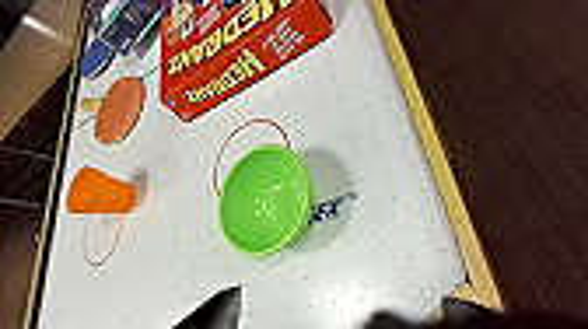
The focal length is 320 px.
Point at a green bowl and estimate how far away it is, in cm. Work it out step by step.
Location: (264, 201)
Opposite edges: (222, 199), (309, 199)
Size in pixels = 309 - 222 = 87 px
Real size ≈ 9.1 cm
Depth = focal length × real size / size in pixels = 320 × 9.1 / 87 = 33.5 cm
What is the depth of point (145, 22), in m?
0.615
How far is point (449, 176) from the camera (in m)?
0.239
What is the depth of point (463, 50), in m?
1.035
